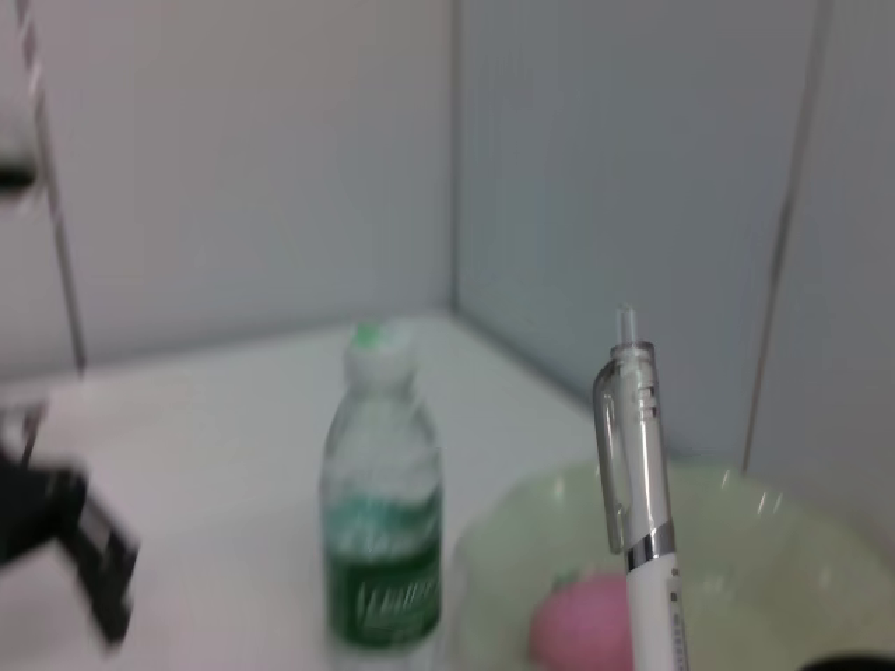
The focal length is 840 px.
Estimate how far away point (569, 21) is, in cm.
64.9
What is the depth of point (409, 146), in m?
0.824
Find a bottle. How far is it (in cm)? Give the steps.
Position in the image: (381, 478)
Endpoints: (320, 497), (441, 497)
Size in pixels = 441 - 320 = 121 px
Actual size ≈ 5.6 cm
Depth = focal length * actual size / size in pixels = 840 * 5.6 / 121 = 38.9 cm
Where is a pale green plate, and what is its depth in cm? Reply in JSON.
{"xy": [788, 590], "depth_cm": 45.6}
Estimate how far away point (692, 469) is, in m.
0.507
